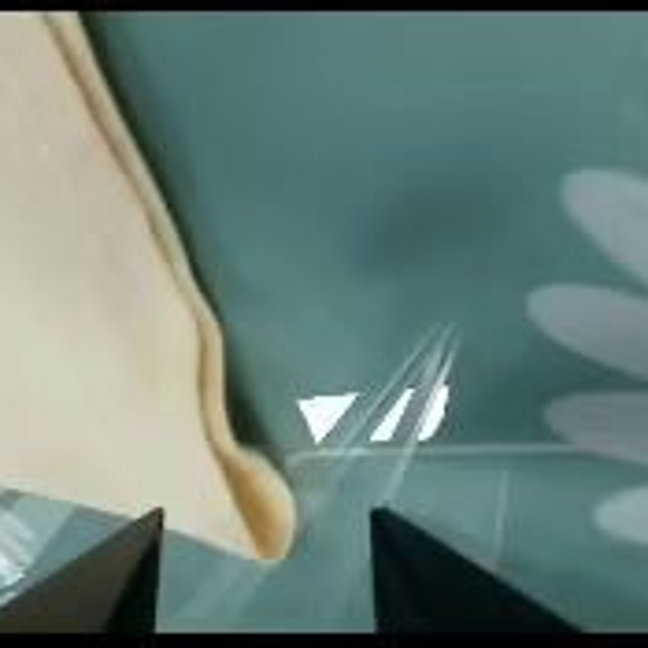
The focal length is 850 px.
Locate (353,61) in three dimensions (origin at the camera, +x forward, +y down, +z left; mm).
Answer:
(140, -42, -5)

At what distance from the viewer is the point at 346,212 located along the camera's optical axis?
0.16 metres

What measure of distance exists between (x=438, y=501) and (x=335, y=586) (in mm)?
60

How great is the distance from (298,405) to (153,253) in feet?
0.16

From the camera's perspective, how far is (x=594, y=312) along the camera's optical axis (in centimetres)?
14.5

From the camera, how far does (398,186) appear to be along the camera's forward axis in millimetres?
150

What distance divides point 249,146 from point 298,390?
0.196 ft

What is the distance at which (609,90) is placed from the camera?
0.406 ft

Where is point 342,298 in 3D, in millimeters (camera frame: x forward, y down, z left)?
(171, -5, -4)

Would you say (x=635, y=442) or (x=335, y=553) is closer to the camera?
(x=635, y=442)

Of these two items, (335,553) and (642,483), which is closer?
(642,483)

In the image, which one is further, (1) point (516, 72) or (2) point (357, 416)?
(2) point (357, 416)

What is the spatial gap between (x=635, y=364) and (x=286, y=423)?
8.5 centimetres

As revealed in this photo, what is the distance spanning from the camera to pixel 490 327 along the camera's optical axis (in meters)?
0.16

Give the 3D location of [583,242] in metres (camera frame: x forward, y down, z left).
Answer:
(0.139, -0.013, -0.041)

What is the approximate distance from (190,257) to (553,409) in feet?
0.27

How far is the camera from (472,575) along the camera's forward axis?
0.16m

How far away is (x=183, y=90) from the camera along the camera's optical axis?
0.16 metres

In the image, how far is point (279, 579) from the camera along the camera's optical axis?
0.25 metres

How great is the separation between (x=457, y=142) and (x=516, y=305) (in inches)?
1.23

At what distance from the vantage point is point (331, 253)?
0.17 metres
